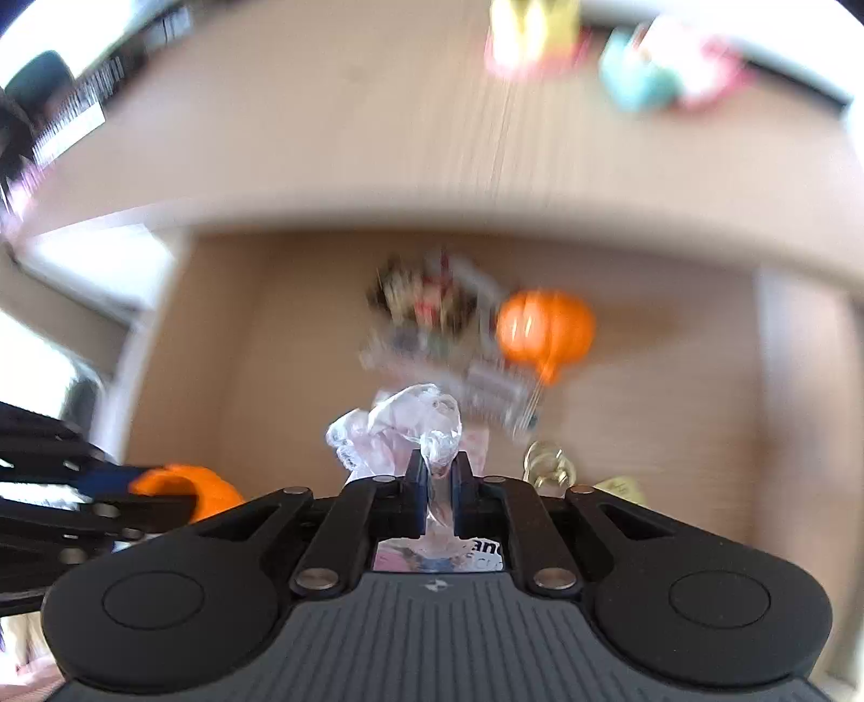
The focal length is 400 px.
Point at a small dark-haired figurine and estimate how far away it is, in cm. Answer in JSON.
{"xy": [419, 297], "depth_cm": 27.0}
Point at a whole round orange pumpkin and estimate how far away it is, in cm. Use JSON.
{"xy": [546, 329], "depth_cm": 22.0}
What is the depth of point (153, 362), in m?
0.223
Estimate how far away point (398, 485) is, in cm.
9.7
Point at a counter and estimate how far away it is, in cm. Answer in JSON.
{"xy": [378, 135], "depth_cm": 16.1}
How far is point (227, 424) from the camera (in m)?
0.279
